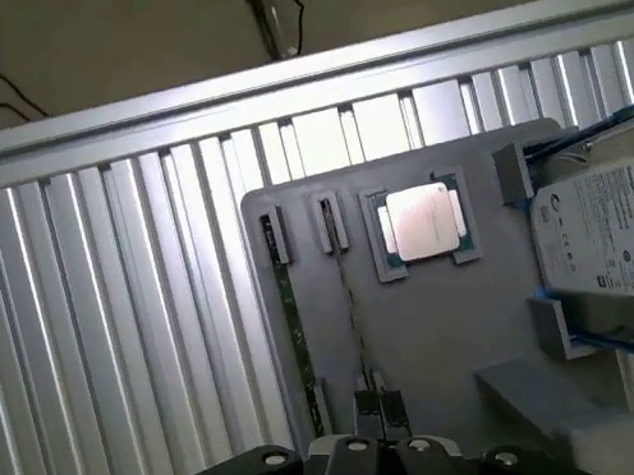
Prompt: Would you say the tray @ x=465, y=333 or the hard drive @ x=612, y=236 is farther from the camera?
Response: That would be the tray.

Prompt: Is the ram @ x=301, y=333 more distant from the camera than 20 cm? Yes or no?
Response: Yes

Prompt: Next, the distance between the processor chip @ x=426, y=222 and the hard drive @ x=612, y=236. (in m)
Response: Just about 0.105 m.

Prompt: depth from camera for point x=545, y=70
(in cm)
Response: That's 32.2 cm.

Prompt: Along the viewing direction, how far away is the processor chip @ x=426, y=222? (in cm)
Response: Looks like 29.9 cm.

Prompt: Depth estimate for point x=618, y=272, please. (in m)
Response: Depth: 0.222 m.

